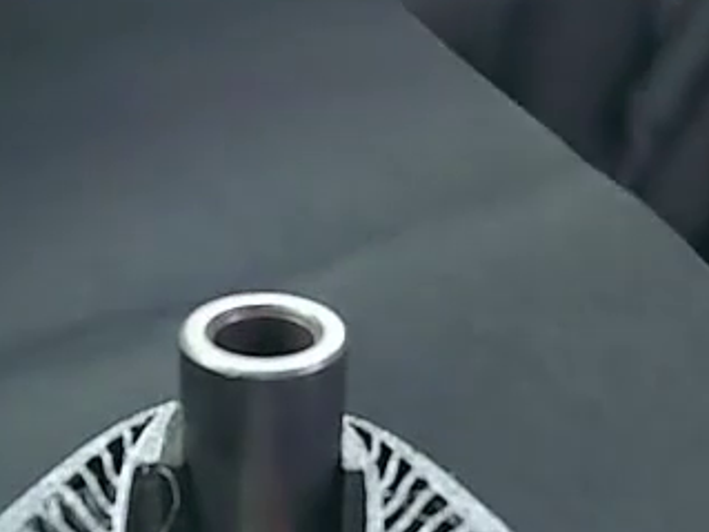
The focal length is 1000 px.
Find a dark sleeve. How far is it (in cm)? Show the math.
Pixel: (265, 508)
Opposite edges: (183, 458), (341, 463)
Size in the image = sqrt((341 - 183)^2 + (463 - 458)^2) = 158 px
Physical size ≈ 1.9 cm
Distance from the camera = focal length * physical size / size in the image = 1000 * 1.9 / 158 = 12.0 cm
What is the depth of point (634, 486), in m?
0.365
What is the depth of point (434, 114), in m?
0.520
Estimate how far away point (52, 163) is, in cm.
38.9
